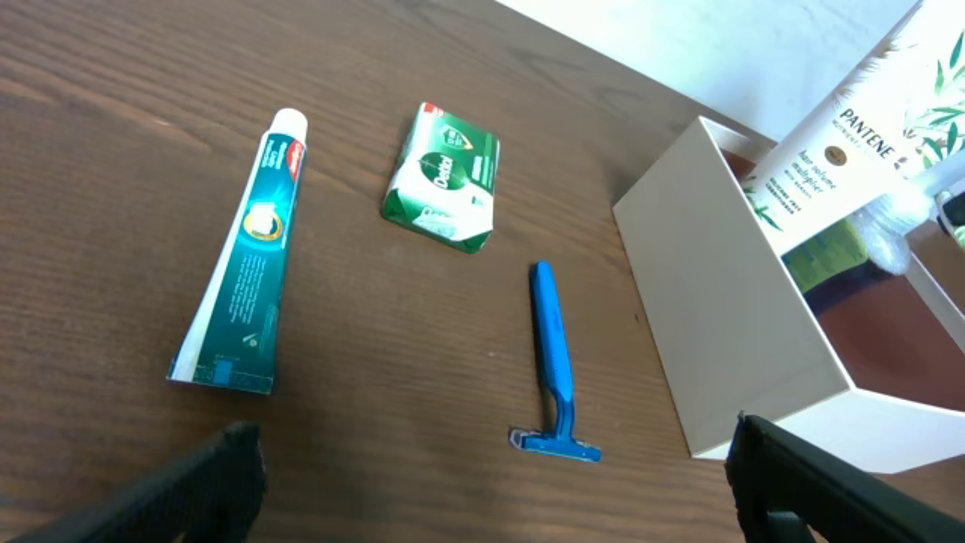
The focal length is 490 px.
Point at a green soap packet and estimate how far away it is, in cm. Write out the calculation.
Pixel: (441, 193)
Endpoints: (400, 158), (494, 196)
Apparent size = √((494 - 400)² + (196 - 158)²) = 101 px
True size ≈ 5.5 cm
Depth = focal length × true size / apparent size = 490 × 5.5 / 101 = 26.7 cm
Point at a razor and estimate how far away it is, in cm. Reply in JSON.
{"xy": [554, 444], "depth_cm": 21.7}
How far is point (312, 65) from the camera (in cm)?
31.5
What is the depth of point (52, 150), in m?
0.202
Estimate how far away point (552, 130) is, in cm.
41.0
